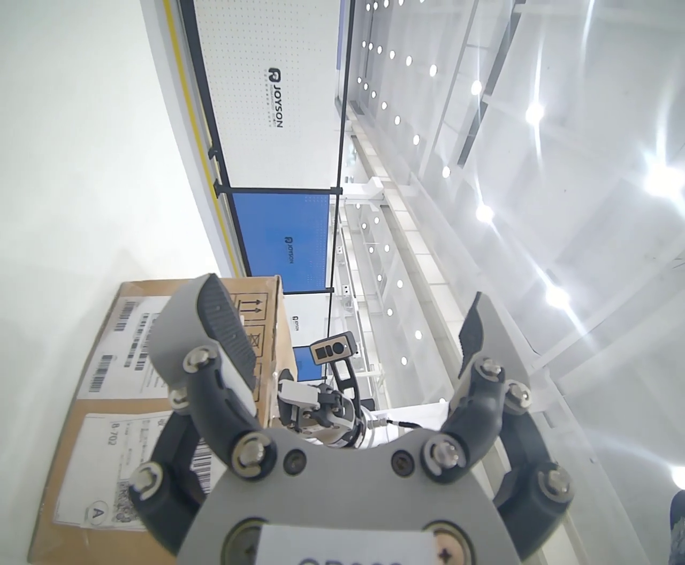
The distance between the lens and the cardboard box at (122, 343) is 22 cm.
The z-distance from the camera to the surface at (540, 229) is 404 cm.
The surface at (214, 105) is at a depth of 189 cm.
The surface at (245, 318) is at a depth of 24 cm.
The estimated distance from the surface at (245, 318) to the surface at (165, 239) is 21 cm.
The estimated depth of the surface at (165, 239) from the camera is 34 cm.
